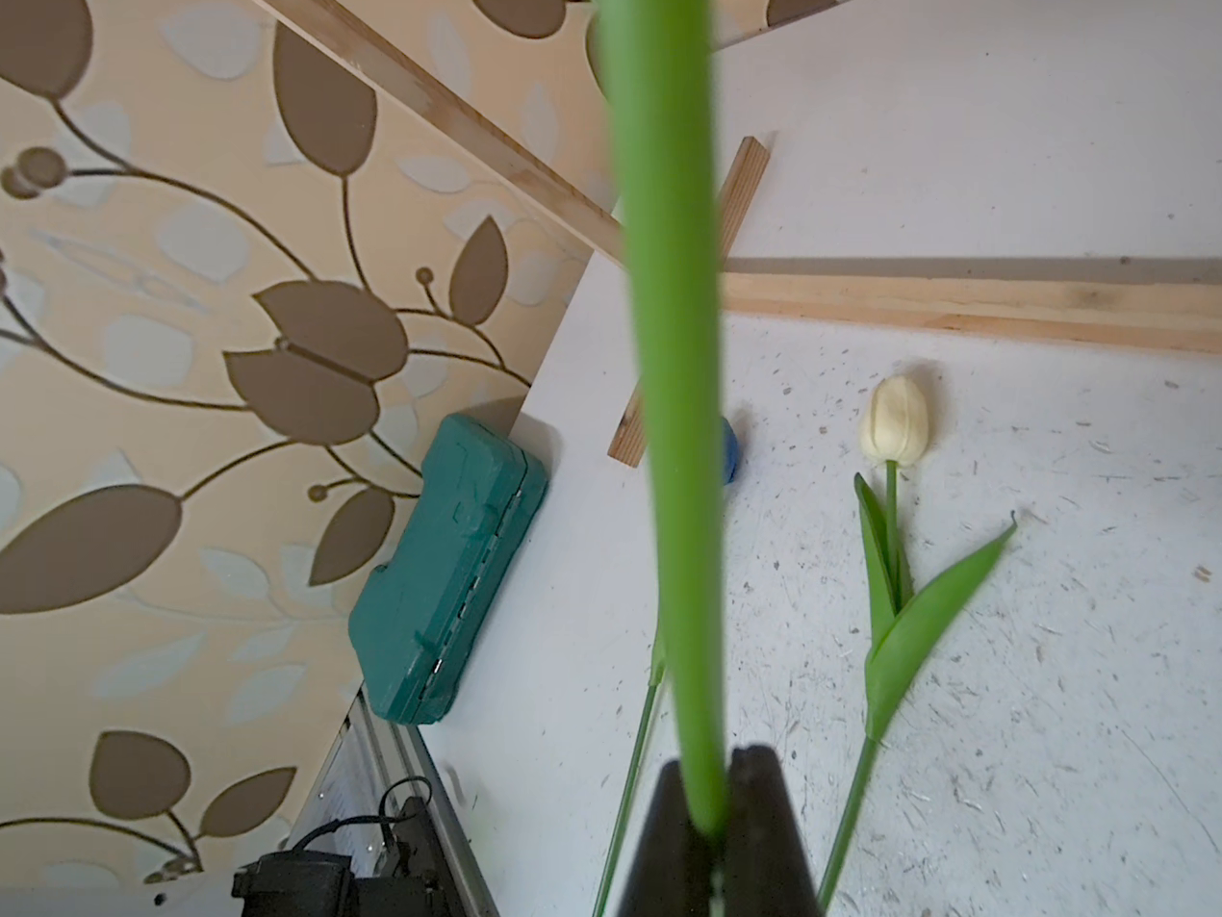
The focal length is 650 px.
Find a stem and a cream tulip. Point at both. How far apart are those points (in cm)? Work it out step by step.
Stem: pixel (869, 748), depth ≈ 29.9 cm
Cream tulip: pixel (895, 427), depth ≈ 31.9 cm
Difference in the image plane ≈ 14.0 cm
Depth difference = 31.9 − 29.9 = 2.0 cm
Distance = √(difference in the image plane² + depth difference²) = √(14.0² + 2.0²) = 14.1 cm
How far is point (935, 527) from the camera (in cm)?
31.9
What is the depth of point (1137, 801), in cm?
22.9
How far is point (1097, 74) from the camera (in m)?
0.345
